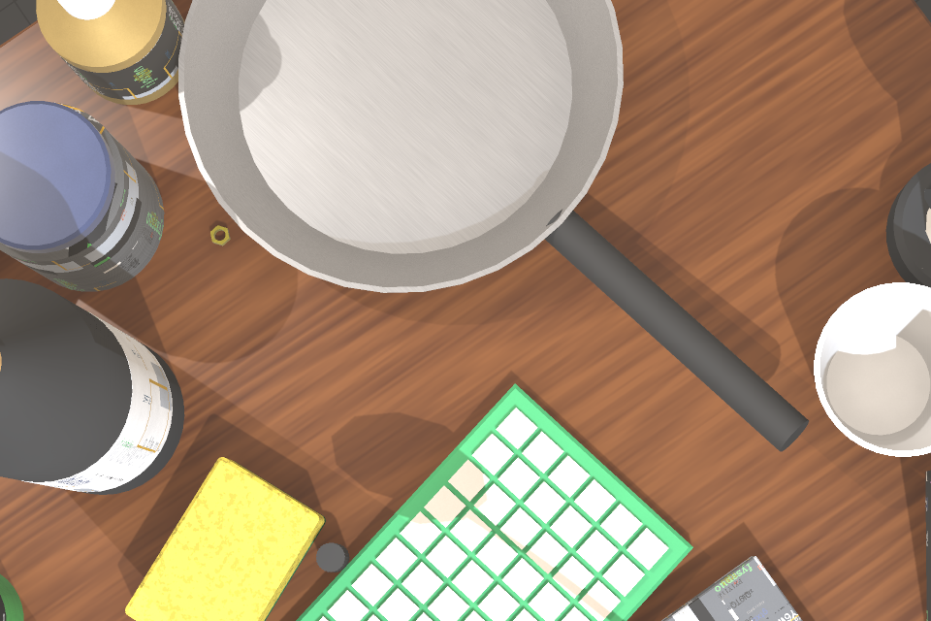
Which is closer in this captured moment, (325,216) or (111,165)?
(111,165)

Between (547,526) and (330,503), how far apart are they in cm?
12.0

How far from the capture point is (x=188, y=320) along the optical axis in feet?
4.05

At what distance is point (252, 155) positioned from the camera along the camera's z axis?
124.1 cm

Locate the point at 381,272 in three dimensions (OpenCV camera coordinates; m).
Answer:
(-0.045, -0.021, 1.206)

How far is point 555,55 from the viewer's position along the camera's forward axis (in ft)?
4.07

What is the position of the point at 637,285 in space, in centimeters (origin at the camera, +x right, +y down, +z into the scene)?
(9.0, -1.3, 117.4)

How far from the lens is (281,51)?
1.25 m

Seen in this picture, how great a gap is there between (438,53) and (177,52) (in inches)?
5.67

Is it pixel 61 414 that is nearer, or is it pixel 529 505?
pixel 61 414

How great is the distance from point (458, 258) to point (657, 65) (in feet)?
0.52

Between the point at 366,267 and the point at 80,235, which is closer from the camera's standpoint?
the point at 80,235

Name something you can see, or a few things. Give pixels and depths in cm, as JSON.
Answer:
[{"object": "sponge", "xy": [228, 551], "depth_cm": 118.0}, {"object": "cup", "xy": [880, 369], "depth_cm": 121.4}]

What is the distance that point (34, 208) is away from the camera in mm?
1101

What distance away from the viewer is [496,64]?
1.24m

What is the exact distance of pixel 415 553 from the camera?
3.942 ft

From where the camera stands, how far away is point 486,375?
1.23 meters

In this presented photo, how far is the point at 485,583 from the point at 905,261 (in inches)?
11.11
